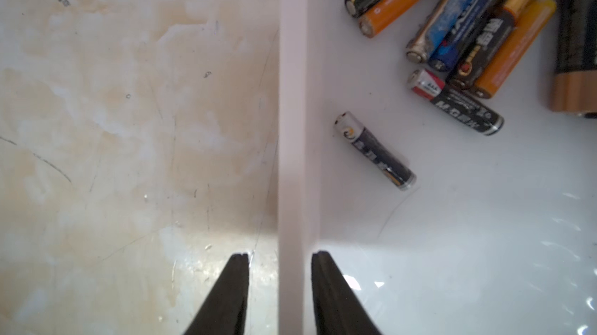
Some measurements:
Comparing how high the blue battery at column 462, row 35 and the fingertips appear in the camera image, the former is higher.
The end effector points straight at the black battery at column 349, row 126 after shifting 1.3in to the right and 1.6in up.
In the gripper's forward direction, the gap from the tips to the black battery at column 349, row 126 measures 1.6in.
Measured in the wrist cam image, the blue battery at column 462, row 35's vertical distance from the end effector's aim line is 3.1in up.
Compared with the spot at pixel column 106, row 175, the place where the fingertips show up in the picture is lower.
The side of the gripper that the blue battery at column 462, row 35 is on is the right.
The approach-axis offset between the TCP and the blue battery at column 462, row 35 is 1.9in.
